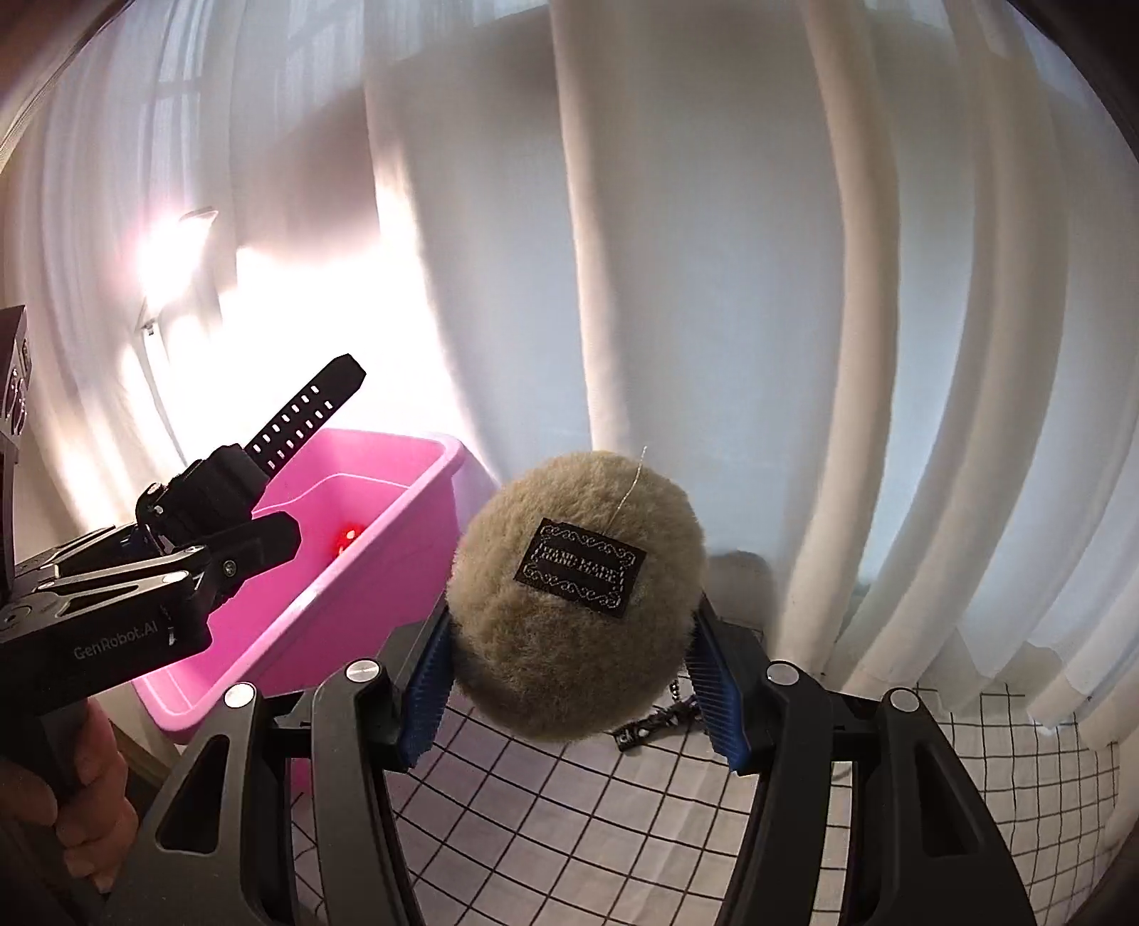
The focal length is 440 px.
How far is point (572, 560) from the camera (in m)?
0.10
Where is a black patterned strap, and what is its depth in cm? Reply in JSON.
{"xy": [652, 727], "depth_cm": 32.8}
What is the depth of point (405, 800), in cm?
28.2
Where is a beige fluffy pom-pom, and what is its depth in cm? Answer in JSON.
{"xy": [577, 606], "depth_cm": 9.4}
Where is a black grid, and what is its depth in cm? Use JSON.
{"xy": [570, 820], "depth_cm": 27.1}
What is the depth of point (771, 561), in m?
0.37
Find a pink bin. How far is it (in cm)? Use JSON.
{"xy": [399, 563], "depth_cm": 33.9}
